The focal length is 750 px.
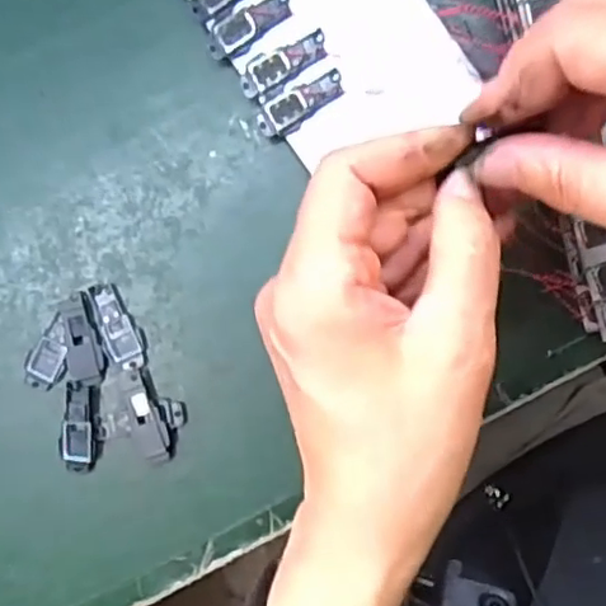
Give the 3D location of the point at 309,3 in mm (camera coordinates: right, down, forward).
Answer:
(3, -126, 316)

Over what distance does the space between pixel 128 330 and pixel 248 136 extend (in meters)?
0.10

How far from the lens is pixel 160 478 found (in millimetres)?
335

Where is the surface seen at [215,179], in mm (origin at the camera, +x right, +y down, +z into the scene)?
(-38, -54, 332)

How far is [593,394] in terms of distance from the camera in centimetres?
44.1

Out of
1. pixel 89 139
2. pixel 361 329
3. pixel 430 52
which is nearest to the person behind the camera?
pixel 361 329

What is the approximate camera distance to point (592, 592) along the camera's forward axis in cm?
23.2

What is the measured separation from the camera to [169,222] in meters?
0.33

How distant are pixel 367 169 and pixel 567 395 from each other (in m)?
0.28

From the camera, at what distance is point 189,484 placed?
334 mm

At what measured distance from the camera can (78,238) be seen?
33.9 cm

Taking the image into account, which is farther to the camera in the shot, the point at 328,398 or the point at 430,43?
the point at 430,43

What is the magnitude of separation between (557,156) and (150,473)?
0.22 m

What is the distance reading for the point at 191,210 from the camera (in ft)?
1.09

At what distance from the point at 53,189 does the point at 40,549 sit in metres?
0.16

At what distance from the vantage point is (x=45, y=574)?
34.4cm

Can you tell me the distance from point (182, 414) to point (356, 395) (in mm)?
143

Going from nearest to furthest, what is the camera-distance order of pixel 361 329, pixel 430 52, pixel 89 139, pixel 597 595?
pixel 361 329, pixel 597 595, pixel 430 52, pixel 89 139

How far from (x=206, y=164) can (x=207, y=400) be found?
103 mm

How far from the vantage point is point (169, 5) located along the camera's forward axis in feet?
1.08

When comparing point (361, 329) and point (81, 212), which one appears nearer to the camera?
point (361, 329)

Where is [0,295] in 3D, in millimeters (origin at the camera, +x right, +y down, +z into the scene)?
(-134, -3, 344)

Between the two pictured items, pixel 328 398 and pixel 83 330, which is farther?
pixel 83 330
